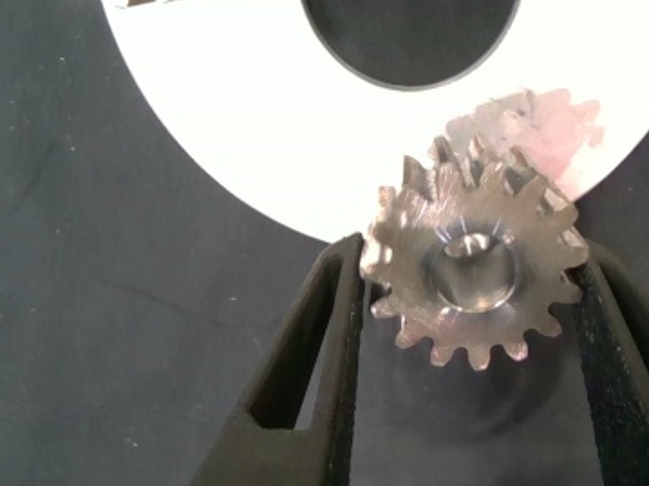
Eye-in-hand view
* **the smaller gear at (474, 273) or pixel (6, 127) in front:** smaller gear at (474, 273)
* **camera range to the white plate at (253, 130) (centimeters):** 15
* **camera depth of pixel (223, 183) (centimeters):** 15
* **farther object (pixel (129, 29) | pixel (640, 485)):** pixel (129, 29)
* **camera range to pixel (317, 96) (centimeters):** 14
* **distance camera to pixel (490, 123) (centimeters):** 14
